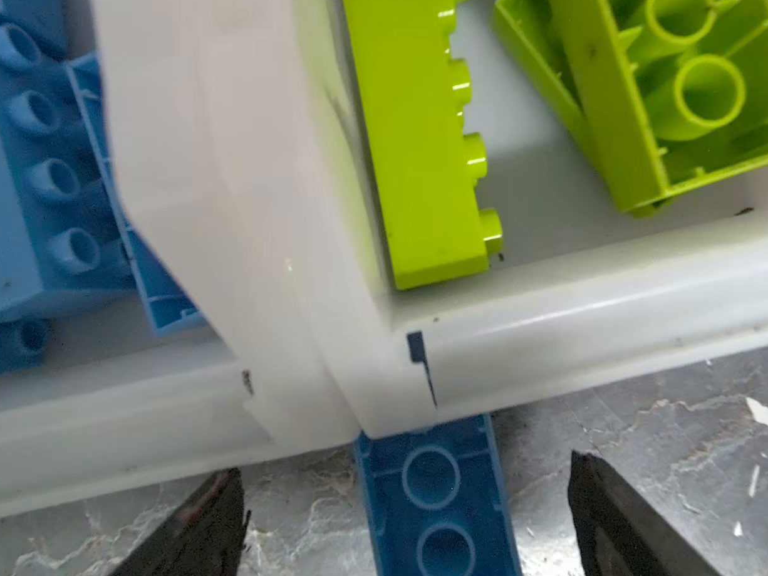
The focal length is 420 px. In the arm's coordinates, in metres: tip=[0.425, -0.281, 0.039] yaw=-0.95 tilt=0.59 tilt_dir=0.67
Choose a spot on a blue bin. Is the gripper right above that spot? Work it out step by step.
Blue bin: pixel (39, 449)
Spot straight below the gripper: (408, 494)
Offset right in the picture ~ -0.066 m
Offset up in the picture ~ 0.015 m
Picture right, in the arm's axes = (cos(yaw), sin(yaw)) = (cos(-0.95), sin(-0.95)) = (0.582, -0.813)
Picture up, in the arm's axes = (-sin(yaw), cos(yaw)) = (0.813, 0.582)
Move = offset right * picture right + offset up * picture up = -0.066 * (0.582, -0.813) + 0.015 * (0.813, 0.582) = (-0.026, 0.062) m
Target = tip + move = (0.425, -0.281) + (-0.026, 0.062) = (0.399, -0.219) m
Length of the move = sqrt((-0.026)**2 + 0.062**2) = 0.067 m
Lined up (within 0.02 m)? 0.067 >= 0.02, so no
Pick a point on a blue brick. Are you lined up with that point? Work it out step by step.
Blue brick: pixel (440, 540)
Spot straight below the gripper: (408, 494)
Offset right in the picture ~ 0.007 m
Offset up in the picture ~ -0.010 m
Picture right, in the arm's axes = (cos(yaw), sin(yaw)) = (cos(-0.95), sin(-0.95)) = (0.582, -0.813)
Picture up, in the arm's axes = (-sin(yaw), cos(yaw)) = (0.813, 0.582)
Move = offset right * picture right + offset up * picture up = 0.007 * (0.582, -0.813) + (-0.010) * (0.813, 0.582) = (-0.004, -0.012) m
Target = tip + move = (0.425, -0.281) + (-0.004, -0.012) = (0.421, -0.293) m
Length of the move = sqrt((-0.004)**2 + (-0.012)**2) = 0.013 m
Lined up (within 0.02 m)? 0.013 < 0.02, so yes
